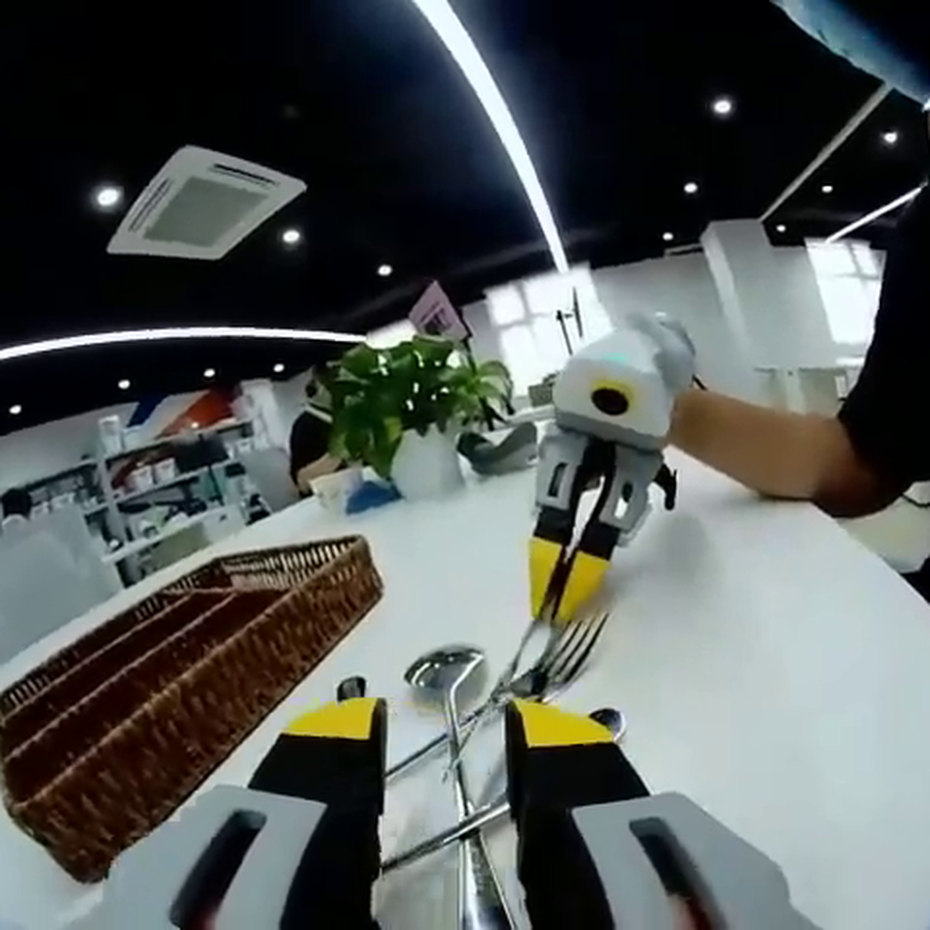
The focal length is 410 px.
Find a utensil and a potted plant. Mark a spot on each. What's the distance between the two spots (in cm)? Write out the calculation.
Utensil: pixel (438, 673), depth ≈ 20.5 cm
Potted plant: pixel (403, 398), depth ≈ 70.9 cm
Offset in the image plane ≈ 28.8 cm
Depth offset = 70.9 − 20.5 = 50.4 cm
Total distance = √(offset in the image plane² + depth offset²) = √(28.8² + 50.4²) = 58.0 cm
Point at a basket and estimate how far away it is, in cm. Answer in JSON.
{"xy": [177, 688], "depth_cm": 15.9}
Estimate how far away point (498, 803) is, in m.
0.115
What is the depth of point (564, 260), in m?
4.070
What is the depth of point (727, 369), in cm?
365.7
